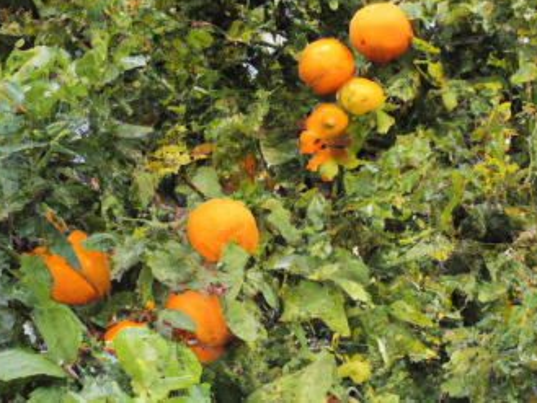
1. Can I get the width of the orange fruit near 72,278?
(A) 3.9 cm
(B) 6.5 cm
B
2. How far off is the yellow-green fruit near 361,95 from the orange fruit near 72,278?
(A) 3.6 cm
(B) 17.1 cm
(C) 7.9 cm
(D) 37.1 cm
D
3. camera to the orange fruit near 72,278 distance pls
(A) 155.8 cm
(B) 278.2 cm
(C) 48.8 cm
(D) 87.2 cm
D
